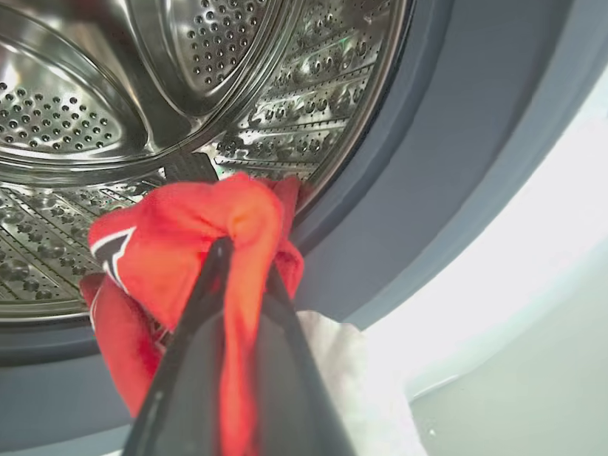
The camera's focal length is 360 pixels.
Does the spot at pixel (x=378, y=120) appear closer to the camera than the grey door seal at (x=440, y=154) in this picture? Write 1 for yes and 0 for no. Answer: 0
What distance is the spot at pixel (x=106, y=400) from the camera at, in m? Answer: Close to 0.190 m.
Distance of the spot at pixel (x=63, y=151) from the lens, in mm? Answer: Roughly 420 mm from the viewpoint.
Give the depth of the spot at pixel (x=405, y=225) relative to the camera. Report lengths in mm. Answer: Roughly 189 mm.
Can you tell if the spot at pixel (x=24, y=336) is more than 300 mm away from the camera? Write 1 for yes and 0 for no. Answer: 0
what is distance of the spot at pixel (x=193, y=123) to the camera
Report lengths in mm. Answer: Its depth is about 479 mm.
